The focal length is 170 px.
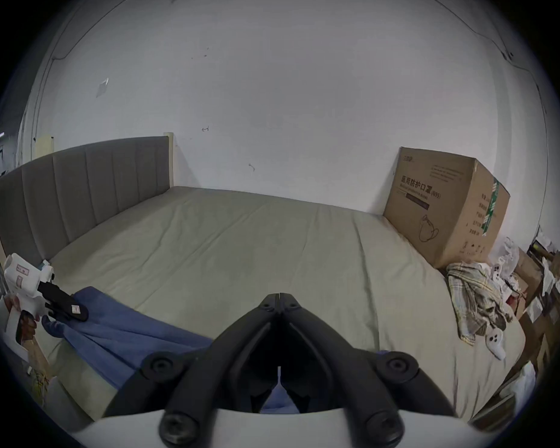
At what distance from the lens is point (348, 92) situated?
76.5 centimetres

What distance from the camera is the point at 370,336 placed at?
269 mm

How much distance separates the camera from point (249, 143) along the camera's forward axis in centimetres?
94.5

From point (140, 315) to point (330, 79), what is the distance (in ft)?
4.189

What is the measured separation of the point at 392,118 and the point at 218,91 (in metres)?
1.092

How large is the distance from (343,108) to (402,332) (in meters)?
1.074

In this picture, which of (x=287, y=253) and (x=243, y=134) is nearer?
(x=287, y=253)

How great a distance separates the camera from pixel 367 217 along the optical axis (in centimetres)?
95.5

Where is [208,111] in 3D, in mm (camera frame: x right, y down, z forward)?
(-443, -701, 862)

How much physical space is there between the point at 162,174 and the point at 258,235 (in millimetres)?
828

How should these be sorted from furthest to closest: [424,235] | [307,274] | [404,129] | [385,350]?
[404,129] → [424,235] → [307,274] → [385,350]

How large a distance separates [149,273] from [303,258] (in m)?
0.432

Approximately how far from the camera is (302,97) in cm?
80.9

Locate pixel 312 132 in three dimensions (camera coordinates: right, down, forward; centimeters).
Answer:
(18.7, -53.0, 89.6)

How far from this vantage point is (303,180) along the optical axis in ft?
3.348

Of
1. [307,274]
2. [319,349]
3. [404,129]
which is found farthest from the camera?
[404,129]

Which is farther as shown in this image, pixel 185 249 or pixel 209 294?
pixel 185 249

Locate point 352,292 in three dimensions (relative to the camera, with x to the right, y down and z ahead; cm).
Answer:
(18.3, 17.4, 38.8)

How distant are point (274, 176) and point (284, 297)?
0.975 metres

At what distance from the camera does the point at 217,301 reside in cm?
32.0

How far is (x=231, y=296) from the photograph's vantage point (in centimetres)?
33.7

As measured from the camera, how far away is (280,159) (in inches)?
38.36

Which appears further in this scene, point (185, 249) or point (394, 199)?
point (394, 199)
